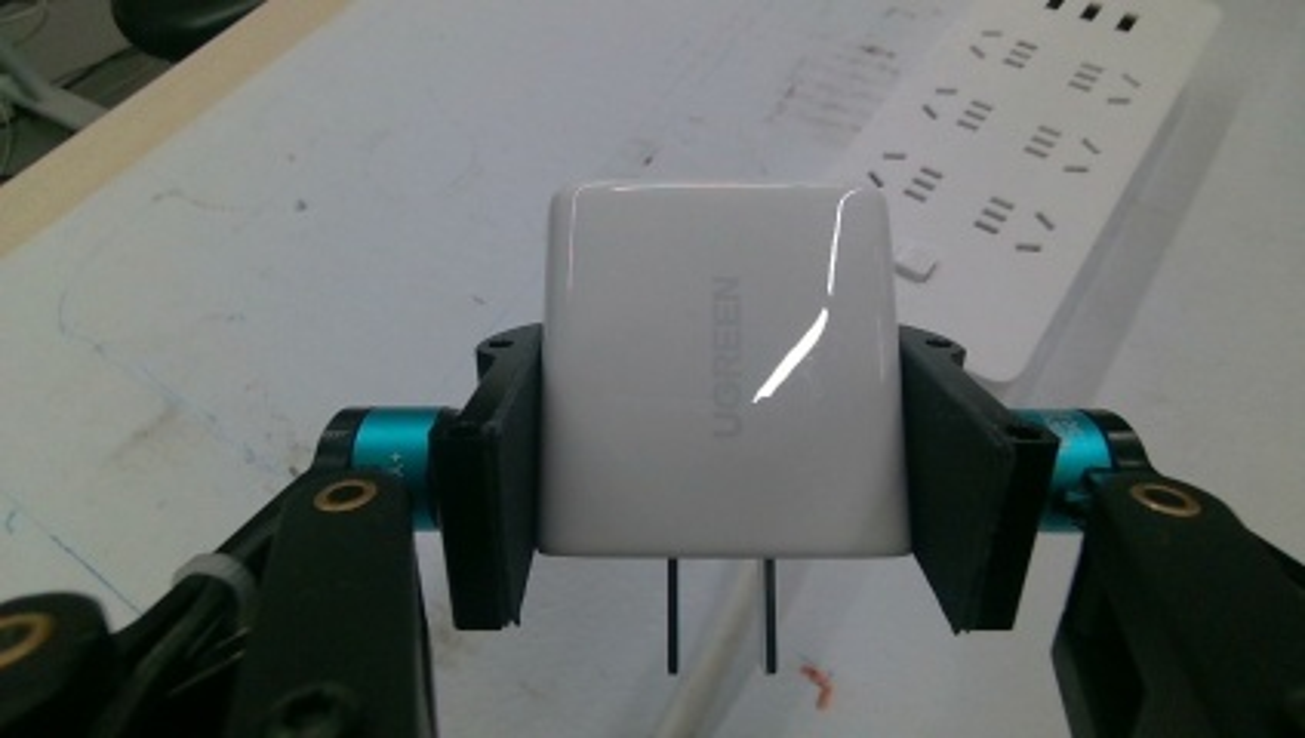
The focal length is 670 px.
Planning a pinch grasp: is the white UGREEN charger seen at (721, 379) narrower than the 8 cm finger gap?
A: Yes
B: No
A
